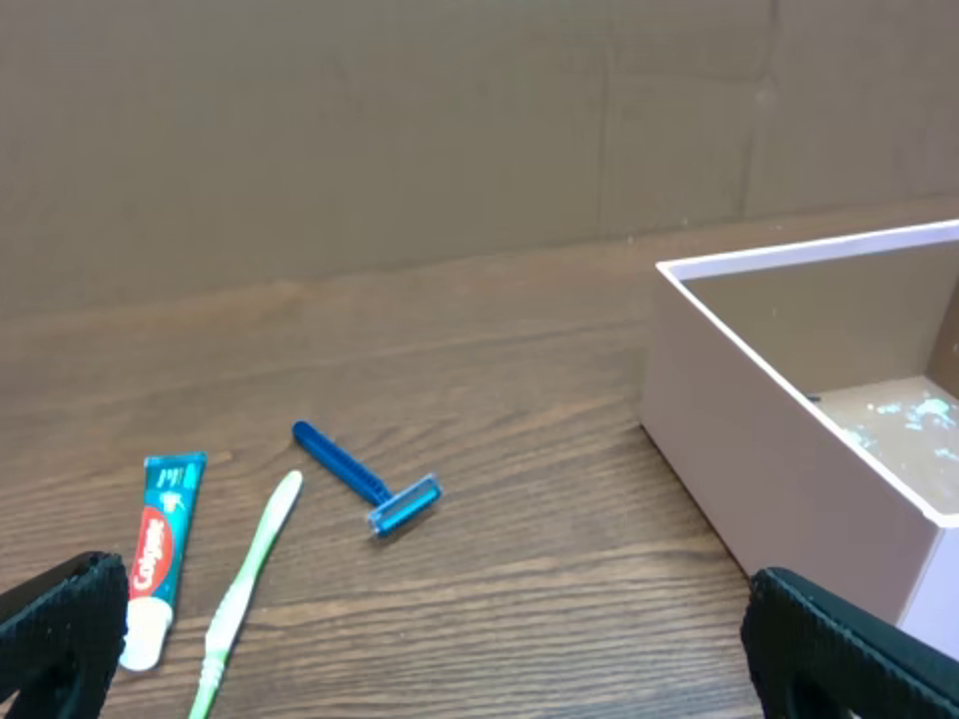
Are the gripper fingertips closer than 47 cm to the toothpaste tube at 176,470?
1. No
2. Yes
2

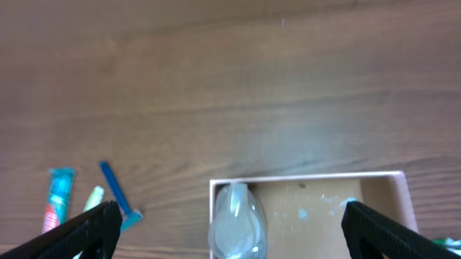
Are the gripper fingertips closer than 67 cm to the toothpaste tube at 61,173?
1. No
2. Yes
2

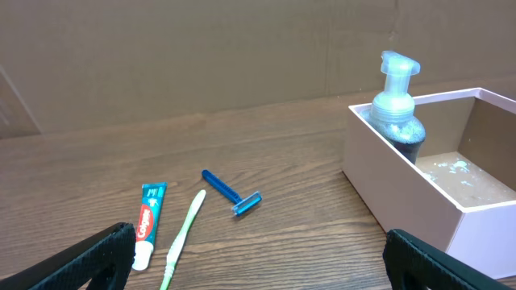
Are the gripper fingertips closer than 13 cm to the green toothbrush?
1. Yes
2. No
2

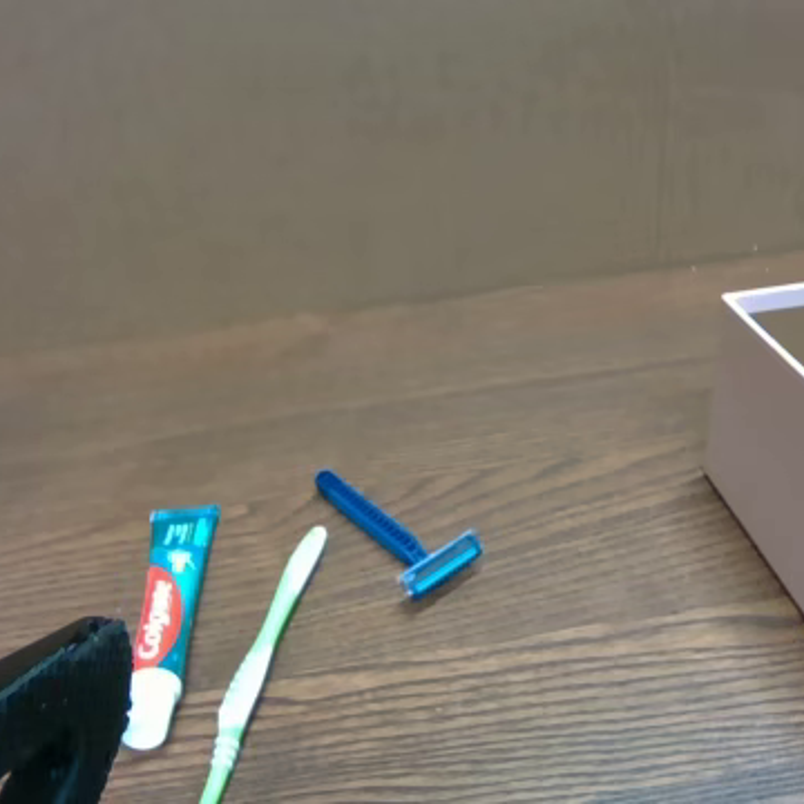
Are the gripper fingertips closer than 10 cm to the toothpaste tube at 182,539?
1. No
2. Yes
1

